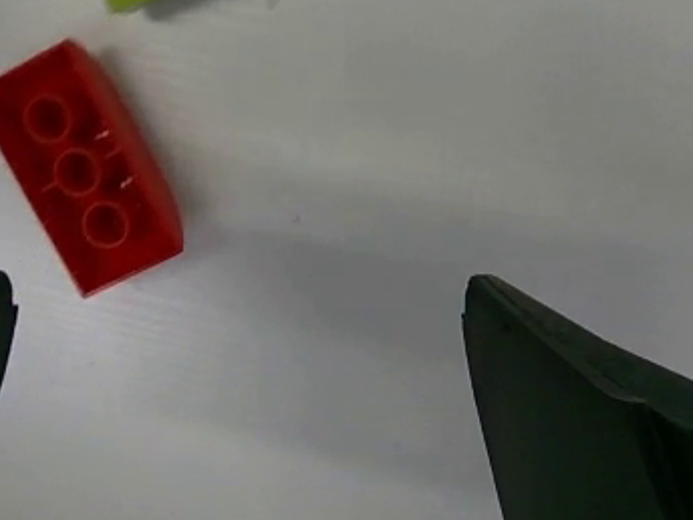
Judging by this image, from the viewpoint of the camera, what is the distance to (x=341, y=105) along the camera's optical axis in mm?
220

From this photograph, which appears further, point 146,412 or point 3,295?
point 146,412

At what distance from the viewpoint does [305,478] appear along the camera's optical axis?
0.837 feet

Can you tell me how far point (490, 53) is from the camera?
0.217 metres

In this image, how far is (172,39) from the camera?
214 mm

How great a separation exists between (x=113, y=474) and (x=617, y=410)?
201mm

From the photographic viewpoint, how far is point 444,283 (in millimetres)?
237

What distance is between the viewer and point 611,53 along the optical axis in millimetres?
218

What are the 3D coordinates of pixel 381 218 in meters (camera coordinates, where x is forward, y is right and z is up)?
(0.230, 0.010, 0.012)

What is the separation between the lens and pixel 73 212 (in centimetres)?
21.0

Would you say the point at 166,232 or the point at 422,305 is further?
the point at 422,305

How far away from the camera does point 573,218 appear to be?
23.2 cm

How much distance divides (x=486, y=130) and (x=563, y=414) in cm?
13.1

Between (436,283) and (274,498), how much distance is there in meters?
0.087

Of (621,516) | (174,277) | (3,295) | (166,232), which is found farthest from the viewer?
(174,277)

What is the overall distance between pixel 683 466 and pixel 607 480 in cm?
1.7

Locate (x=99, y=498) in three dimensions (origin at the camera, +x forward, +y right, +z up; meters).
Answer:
(0.256, -0.080, -0.077)

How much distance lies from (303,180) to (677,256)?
0.109 metres

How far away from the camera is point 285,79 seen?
218mm

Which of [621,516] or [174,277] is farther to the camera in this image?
[174,277]

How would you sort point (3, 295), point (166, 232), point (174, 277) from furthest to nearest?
1. point (174, 277)
2. point (166, 232)
3. point (3, 295)

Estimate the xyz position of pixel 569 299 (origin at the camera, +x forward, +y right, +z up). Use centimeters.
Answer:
(23.9, 6.4, -1.1)

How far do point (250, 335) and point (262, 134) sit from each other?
6.1 cm
